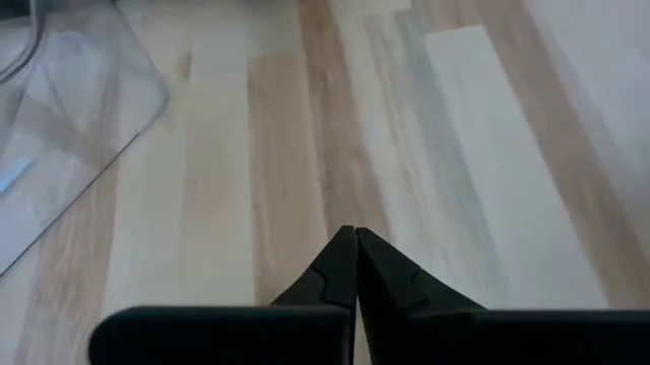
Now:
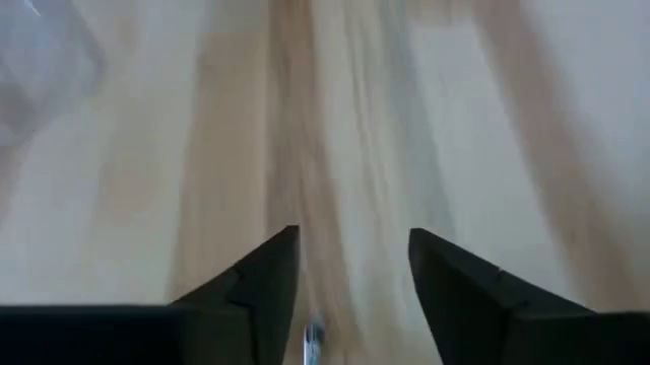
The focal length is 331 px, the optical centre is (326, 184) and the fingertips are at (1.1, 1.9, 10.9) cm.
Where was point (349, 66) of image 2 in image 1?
[377, 76]
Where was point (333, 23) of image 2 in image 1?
[358, 38]
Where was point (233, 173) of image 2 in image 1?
[291, 177]
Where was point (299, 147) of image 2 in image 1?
[343, 151]
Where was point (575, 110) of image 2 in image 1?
[583, 99]
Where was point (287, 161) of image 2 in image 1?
[335, 163]
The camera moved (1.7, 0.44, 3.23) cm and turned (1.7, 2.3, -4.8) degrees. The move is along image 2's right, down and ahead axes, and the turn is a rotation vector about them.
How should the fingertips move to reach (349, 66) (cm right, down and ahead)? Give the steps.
Same point in image 1: (377, 76)
Lens distortion: small
With the camera's turn undone = (377, 76) rotated by (-1.7, -2.3, 4.8) degrees = (371, 91)
Shift in y = 91 − 66 = 25 px
Pixels from centre = 91 − 184 = -93 px
Depth = (focal length × move down − pixels from centre × move ahead) ÷ shift = (331 × 0.44 − (-93) × 3.23) ÷ 25 = (145.64 − (-300.39)) ÷ 25 = 446.03 ÷ 25 = 17.8 cm
Right of the camera = (x − centre x) × depth ÷ focal length = (349 − 326) × 17.8 ÷ 331 = 1.2 cm
Down from the camera = (y − centre y) × depth ÷ focal length = (66 − 184) × 17.8 ÷ 331 = -6.3 cm
Offset = (right, down, depth) − fingertips = (1.2, -6.3, 17.8) − (1.1, 1.9, 10.9) = (0.1, -8.2, 6.9) cm
If I closed now, would that point be between the fingertips? no
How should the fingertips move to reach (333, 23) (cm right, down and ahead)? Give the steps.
Same point in image 1: (358, 38)
Lens distortion: small
With the camera's turn undone = (358, 38) rotated by (-1.7, -2.3, 4.8) degrees = (356, 53)
Shift in y = 53 − 23 = 30 px
Pixels from centre = 53 − 184 = -131 px
Depth = (focal length × move down − pixels from centre × move ahead) ÷ shift = (331 × 0.44 − (-131) × 3.23) ÷ 30 = (145.64 − (-423.13)) ÷ 30 = 568.77 ÷ 30 = 19.0 cm
Right of the camera = (x − centre x) × depth ÷ focal length = (333 − 326) × 19.0 ÷ 331 = 0.4 cm
Down from the camera = (y − centre y) × depth ÷ focal length = (23 − 184) × 19.0 ÷ 331 = -9.2 cm
Offset = (right, down, depth) − fingertips = (0.4, -9.2, 19.0) − (1.1, 1.9, 10.9) = (-0.7, -11.1, 8.1) cm
If I closed now, would that point be between the fingertips? no
